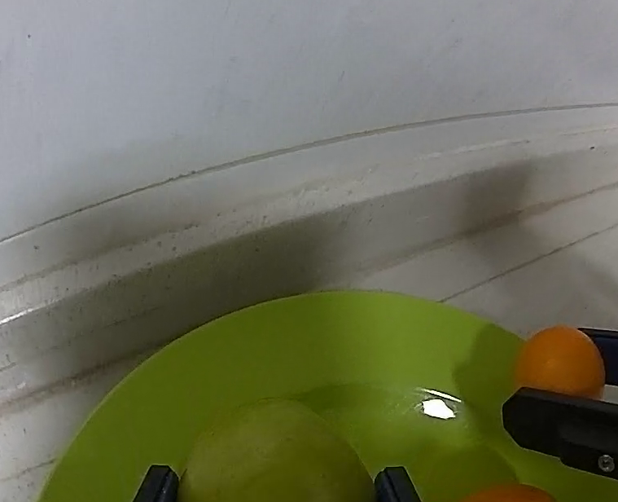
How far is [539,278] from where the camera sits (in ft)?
0.78

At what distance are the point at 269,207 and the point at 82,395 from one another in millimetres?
98

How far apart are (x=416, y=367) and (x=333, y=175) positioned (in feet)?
0.26

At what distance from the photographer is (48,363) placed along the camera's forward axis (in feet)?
0.52

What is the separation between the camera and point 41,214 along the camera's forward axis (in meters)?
0.14

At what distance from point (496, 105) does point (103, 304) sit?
188mm

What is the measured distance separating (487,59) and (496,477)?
0.16 m

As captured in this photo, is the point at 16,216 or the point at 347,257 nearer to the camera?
the point at 16,216

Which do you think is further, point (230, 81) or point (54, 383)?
point (54, 383)

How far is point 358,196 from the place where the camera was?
19.2cm

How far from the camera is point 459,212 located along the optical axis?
23.4 cm

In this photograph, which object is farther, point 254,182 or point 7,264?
point 254,182

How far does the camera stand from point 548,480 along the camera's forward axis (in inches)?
5.97

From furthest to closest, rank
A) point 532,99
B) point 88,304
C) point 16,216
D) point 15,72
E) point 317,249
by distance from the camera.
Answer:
point 532,99, point 317,249, point 88,304, point 16,216, point 15,72

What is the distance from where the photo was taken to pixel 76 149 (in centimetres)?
13.0

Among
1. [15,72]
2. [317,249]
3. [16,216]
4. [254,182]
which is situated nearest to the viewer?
[15,72]

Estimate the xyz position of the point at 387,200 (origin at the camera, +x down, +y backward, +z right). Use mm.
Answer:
(-21, -200, 31)

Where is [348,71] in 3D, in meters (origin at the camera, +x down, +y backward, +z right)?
(-0.062, -0.163, 0.014)

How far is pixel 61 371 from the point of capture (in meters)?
0.16

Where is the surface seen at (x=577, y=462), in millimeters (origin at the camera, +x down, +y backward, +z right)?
(50, -107, 70)

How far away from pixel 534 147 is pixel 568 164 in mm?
42

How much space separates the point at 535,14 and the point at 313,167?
0.12 metres

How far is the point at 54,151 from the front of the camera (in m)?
0.13
